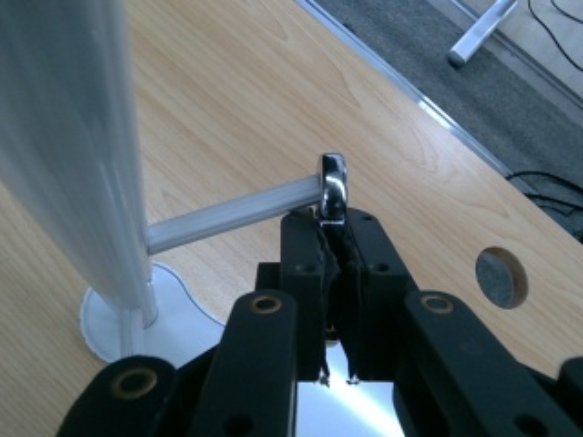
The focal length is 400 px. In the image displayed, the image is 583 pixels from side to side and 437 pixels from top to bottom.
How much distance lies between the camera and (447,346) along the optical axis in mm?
63

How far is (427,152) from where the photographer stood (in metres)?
0.332

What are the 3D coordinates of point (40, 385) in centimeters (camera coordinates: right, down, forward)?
(-12.8, 8.5, 20.1)

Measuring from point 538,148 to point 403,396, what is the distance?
150.2 centimetres

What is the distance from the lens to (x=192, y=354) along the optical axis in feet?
0.703

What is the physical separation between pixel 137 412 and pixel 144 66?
279 mm

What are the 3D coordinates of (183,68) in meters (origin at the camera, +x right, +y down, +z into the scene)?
(-0.080, -0.110, 0.290)

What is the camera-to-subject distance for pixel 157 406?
0.052 meters

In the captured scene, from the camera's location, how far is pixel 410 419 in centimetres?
7.2

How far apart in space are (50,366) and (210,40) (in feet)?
0.808

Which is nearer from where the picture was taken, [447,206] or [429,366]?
[429,366]

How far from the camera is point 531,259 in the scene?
32.4 centimetres

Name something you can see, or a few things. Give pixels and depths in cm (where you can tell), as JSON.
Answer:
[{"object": "post", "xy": [44, 137], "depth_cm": 4.8}, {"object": "thin white peg", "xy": [226, 213], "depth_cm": 10.1}, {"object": "shiny metal ring", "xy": [332, 186]}]

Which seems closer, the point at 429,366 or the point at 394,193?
the point at 429,366

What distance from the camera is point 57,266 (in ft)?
0.726

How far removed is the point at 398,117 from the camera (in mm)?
337

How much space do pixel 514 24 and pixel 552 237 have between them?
153.3cm

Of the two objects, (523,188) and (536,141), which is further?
(536,141)
